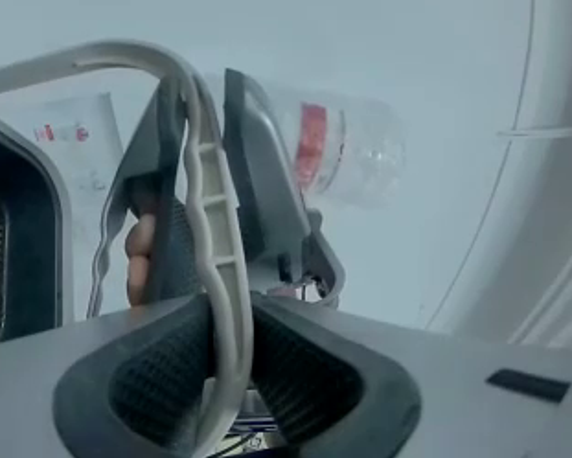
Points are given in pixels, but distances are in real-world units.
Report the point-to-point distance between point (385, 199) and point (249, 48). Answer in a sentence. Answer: A straight line from point (385, 199) to point (249, 48) would be 0.481m long.
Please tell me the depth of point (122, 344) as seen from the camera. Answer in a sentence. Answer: The z-distance from the camera to point (122, 344) is 0.068m.
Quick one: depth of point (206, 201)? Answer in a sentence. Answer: The estimated depth of point (206, 201) from the camera is 0.105m.
